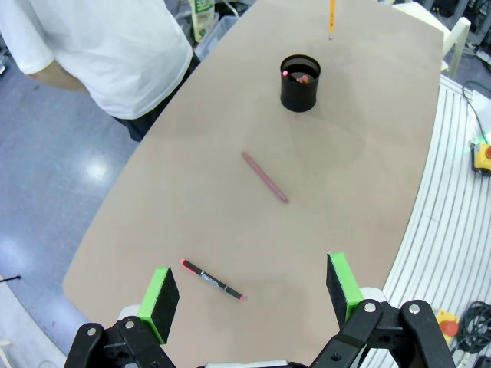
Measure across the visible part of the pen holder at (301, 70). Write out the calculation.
Physical size ≈ 7.1 cm
Edge pixels: (281, 83), (317, 83)
Size in pixels = 317 - 281 = 36 px
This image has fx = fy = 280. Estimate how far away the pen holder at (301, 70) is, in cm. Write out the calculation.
Depth = focal length · physical size / size in pixels = 280 · 7.1 / 36 = 55.2 cm
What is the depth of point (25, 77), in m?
2.301
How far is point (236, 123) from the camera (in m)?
0.609
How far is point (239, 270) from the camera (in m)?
0.508
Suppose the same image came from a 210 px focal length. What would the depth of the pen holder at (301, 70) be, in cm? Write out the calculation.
Depth = focal length · physical size / size in pixels = 210 · 7.1 / 36 = 41.4 cm
